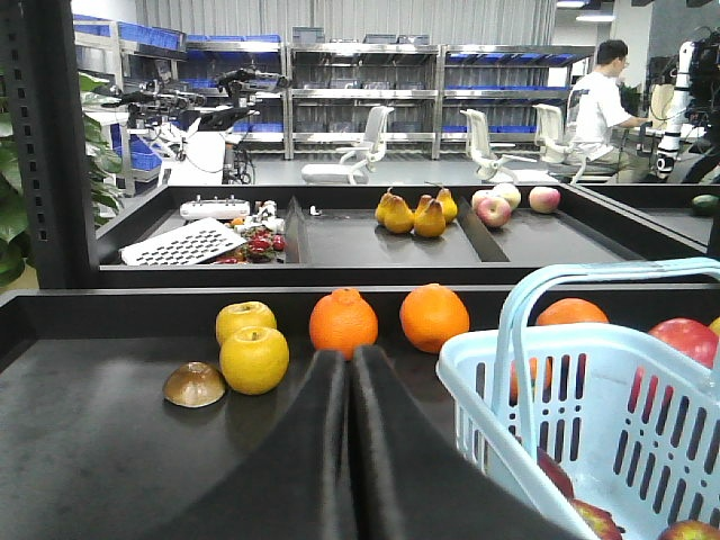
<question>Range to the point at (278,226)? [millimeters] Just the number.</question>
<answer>1320</answer>
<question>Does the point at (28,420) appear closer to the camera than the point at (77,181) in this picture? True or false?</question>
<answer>true</answer>
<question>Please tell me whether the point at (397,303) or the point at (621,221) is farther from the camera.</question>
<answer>point at (621,221)</answer>
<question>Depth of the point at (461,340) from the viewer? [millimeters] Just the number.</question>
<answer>469</answer>
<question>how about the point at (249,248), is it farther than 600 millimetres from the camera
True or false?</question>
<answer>true</answer>
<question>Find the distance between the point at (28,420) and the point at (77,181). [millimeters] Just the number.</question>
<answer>344</answer>
